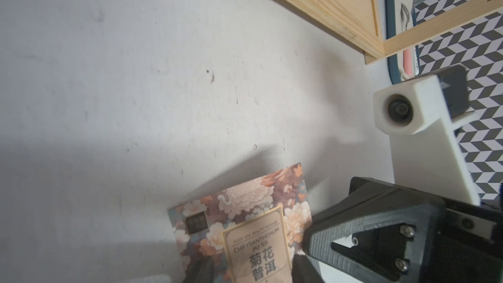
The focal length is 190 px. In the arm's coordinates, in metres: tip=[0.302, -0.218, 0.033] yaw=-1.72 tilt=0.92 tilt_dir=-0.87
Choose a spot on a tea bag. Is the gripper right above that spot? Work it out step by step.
Tea bag: pixel (252, 235)
Where the gripper would land: (229, 254)
Gap right in the image: about 0.014 m
Gap up in the image: about 0.007 m
Image right, in the arm's axes = (cos(yaw), sin(yaw)) = (cos(-1.72), sin(-1.72)) = (-0.149, -0.989)
Image up, in the arm's axes = (-sin(yaw), cos(yaw)) = (0.989, -0.149)
Move = gap right * image right + gap up * image up = 0.014 * (-0.149, -0.989) + 0.007 * (0.989, -0.149) = (0.005, -0.015) m
New position = tip + move = (0.302, -0.218) + (0.005, -0.015) = (0.307, -0.233) m
Distance to move = sqrt(0.005^2 + (-0.015)^2) = 0.016 m
Lined up (within 0.02 m)? 0.016 < 0.02, so yes
